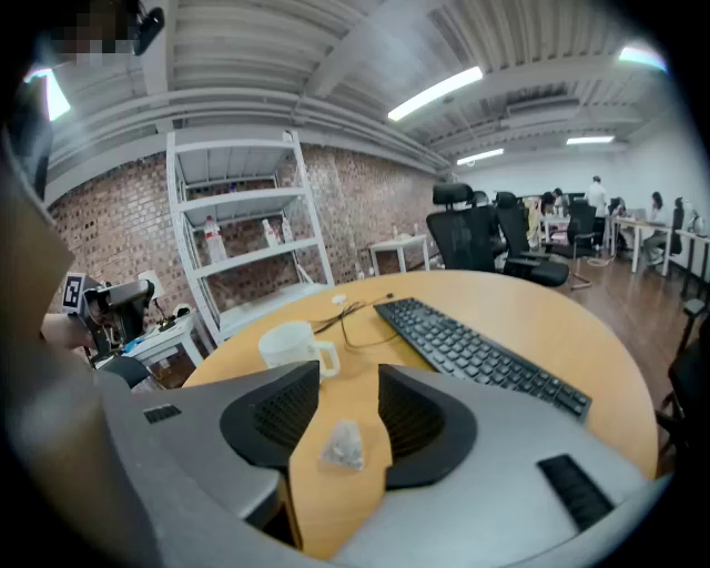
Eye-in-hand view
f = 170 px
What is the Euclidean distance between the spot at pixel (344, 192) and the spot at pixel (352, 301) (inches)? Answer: 80.0 inches
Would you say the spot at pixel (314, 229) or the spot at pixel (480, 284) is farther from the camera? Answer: the spot at pixel (314, 229)
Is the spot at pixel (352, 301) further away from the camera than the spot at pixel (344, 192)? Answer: nope
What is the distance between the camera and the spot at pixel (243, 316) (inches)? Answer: 41.7 inches
